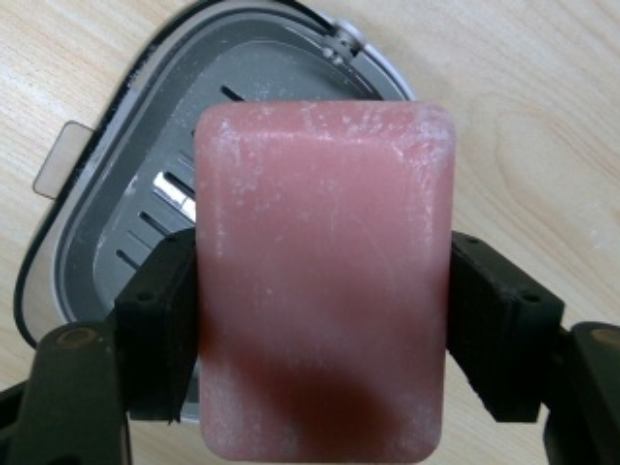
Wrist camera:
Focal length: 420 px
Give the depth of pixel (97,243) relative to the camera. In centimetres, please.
13.7 centimetres.
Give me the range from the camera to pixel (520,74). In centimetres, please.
16.4 centimetres.
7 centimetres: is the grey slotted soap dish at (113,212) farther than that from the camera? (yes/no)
Yes.
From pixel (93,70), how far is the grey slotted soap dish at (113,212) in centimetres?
5.4 centimetres.
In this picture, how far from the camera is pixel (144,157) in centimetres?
13.2 centimetres.
